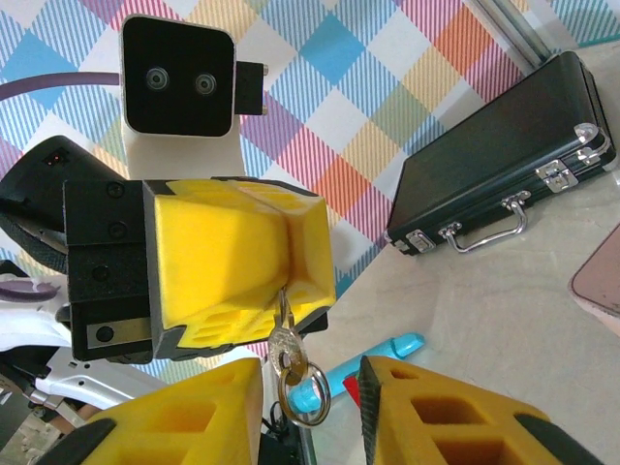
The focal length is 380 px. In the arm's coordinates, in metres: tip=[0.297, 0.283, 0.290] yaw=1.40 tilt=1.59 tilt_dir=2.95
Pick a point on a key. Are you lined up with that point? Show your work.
Key: pixel (287, 354)
Where the gripper would land if lowered straight down: (311, 377)
Offset right in the picture ≈ 0.001 m
Offset up in the picture ≈ 0.000 m
Picture right, in the arm's axes = (cos(yaw), sin(yaw)) = (cos(1.40), sin(1.40)) = (0.170, 0.985)
Picture up, in the arm's axes = (-sin(yaw), cos(yaw)) = (-0.985, 0.170)
Move = offset right · picture right + offset up · picture up = 0.001 · (0.170, 0.985) + 0.000 · (-0.985, 0.170) = (0.000, 0.001) m
Goal = tip + move = (0.297, 0.283) + (0.000, 0.001) = (0.297, 0.284) m
Length of the move = √(0.000² + 0.001²) = 0.001 m
Lined up (within 0.02 m)? 0.001 < 0.02, so yes
